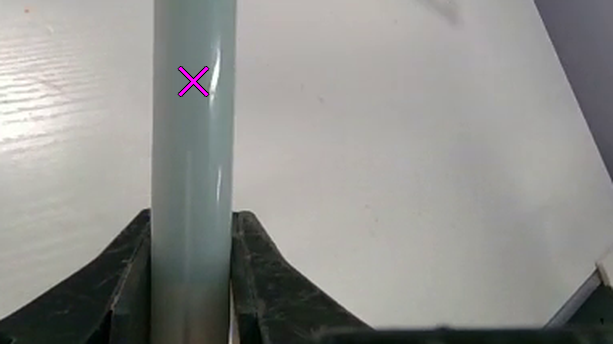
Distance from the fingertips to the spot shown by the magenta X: 5.4 centimeters.
